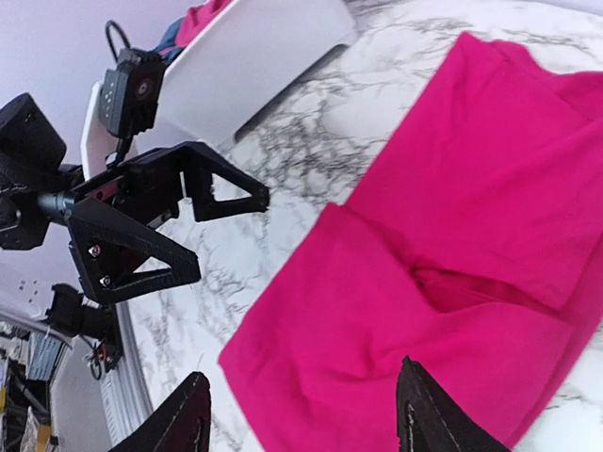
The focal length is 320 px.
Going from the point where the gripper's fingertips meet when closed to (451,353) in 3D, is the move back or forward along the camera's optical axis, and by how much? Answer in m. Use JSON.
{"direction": "forward", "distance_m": 0.085}

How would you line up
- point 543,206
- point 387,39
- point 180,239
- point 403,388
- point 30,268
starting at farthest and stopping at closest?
point 30,268
point 180,239
point 387,39
point 543,206
point 403,388

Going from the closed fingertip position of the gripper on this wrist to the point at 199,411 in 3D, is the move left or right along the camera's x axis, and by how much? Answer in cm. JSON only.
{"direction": "left", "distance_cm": 2.8}

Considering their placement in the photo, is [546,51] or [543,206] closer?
[543,206]

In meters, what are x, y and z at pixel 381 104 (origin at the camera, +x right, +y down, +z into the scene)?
(0.097, -0.133, 0.338)

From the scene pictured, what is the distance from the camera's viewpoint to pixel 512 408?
0.451 ft

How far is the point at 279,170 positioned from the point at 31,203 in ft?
0.94

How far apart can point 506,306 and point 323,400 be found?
146mm

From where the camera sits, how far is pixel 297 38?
397 mm

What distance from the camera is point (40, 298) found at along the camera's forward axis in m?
0.42

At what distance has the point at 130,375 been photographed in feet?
1.46

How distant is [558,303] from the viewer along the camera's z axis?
0.15 metres

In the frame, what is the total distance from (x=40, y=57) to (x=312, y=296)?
670 millimetres

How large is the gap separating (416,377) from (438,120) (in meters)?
0.24

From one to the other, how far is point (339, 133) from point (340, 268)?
0.554 ft

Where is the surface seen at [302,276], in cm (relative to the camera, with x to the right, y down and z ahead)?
(0.8, 4.7, 29.1)

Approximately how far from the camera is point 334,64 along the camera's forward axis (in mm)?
437

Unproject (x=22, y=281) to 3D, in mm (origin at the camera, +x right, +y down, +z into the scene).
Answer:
(-446, 93, 398)

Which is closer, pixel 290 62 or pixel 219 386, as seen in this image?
pixel 219 386

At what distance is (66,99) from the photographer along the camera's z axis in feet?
1.69

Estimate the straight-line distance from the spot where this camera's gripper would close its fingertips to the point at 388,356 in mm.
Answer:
136

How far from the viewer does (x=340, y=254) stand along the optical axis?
0.900 ft

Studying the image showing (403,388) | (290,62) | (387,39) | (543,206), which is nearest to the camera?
(403,388)

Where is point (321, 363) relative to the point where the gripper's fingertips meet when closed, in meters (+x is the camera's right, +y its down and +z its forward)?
(0.021, 0.059, 0.147)

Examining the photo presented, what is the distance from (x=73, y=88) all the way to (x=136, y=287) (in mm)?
588

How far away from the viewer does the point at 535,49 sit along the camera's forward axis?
22.9 centimetres
